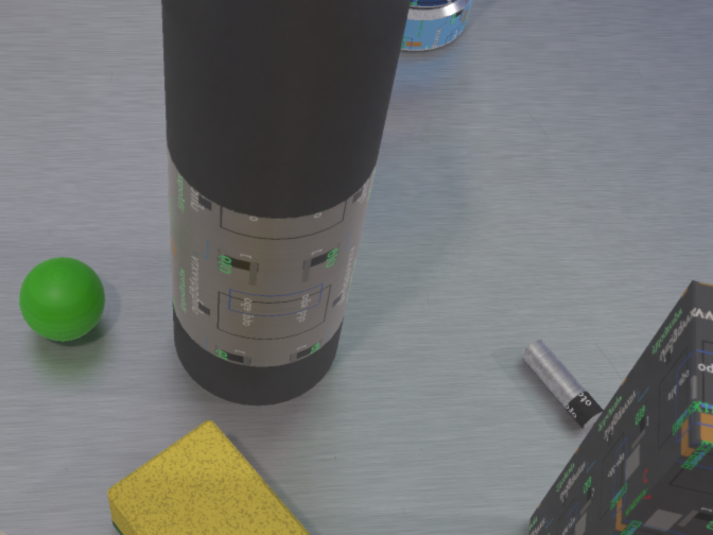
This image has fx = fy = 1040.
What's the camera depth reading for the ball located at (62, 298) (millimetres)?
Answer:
The ball located at (62, 298) sits about 503 mm away.
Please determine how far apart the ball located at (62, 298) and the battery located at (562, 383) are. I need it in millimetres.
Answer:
approx 258 mm
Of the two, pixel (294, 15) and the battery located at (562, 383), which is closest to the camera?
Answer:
Pixel (294, 15) is in front.
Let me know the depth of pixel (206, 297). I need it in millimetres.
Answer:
It's 460 mm away.
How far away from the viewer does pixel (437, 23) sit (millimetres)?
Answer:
674 mm, roughly.
